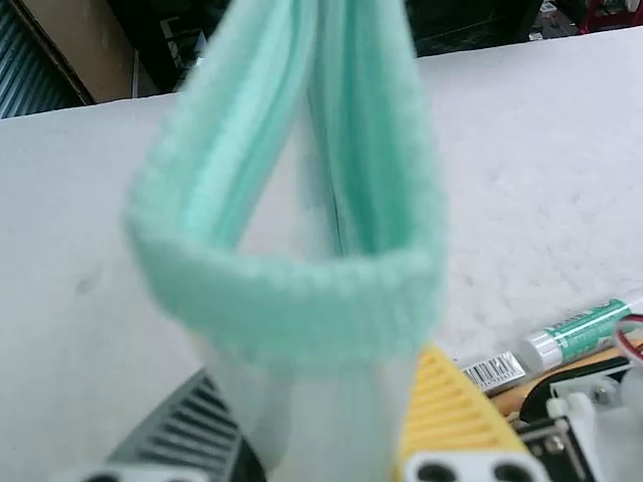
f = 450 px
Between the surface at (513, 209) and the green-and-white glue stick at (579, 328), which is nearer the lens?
green-and-white glue stick at (579, 328)

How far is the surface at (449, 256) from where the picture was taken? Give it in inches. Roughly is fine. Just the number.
11

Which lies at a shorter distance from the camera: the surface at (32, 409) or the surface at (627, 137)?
surface at (32, 409)

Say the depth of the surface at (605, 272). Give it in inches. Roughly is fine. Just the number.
11

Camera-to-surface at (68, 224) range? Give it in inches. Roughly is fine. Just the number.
13

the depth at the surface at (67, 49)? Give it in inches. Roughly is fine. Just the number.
34

